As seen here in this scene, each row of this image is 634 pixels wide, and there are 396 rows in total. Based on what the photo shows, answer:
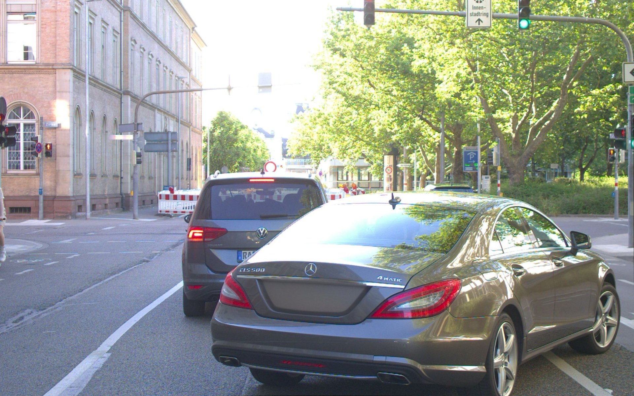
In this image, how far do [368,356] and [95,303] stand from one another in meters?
8.23

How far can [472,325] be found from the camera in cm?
681

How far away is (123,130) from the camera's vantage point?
177ft

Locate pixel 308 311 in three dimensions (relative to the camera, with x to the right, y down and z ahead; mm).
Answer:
(-38, 710, 6906)

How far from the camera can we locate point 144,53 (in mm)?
59424

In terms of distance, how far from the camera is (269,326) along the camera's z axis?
275 inches

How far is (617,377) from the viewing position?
902cm

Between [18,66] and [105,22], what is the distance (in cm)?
678

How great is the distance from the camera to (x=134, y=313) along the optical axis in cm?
1308

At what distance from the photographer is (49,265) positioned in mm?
21018

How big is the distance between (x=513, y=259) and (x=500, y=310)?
64 centimetres

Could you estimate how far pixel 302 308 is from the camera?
6.93 meters

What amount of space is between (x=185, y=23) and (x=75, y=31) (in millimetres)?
32609

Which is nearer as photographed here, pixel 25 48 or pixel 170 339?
pixel 170 339

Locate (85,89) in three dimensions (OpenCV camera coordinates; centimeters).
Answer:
(-918, -414, 4526)

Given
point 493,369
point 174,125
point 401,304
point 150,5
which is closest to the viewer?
point 401,304

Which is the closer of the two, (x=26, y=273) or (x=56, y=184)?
(x=26, y=273)

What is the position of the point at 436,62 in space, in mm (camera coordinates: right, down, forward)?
(6061, -6510, 56501)

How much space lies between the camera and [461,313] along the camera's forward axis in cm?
667

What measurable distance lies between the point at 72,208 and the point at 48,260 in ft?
72.5

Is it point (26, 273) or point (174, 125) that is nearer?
point (26, 273)

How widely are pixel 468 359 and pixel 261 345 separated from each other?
1.28m

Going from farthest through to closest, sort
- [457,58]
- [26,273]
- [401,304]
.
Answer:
[457,58]
[26,273]
[401,304]
